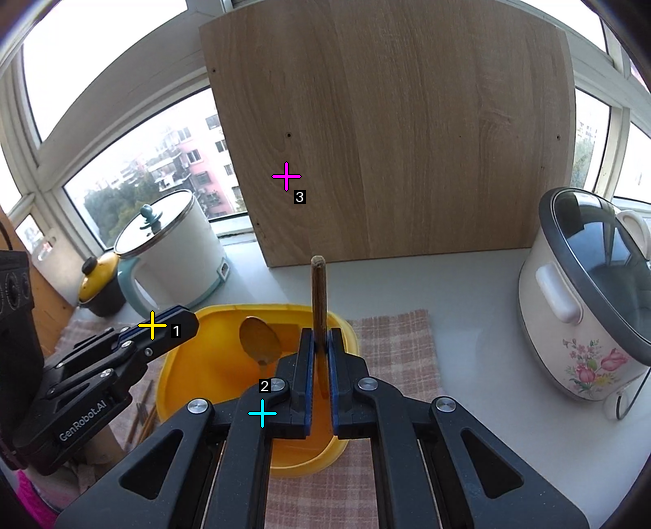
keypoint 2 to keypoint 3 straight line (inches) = 12.1
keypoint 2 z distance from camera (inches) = 2.5
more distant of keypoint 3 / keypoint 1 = keypoint 3
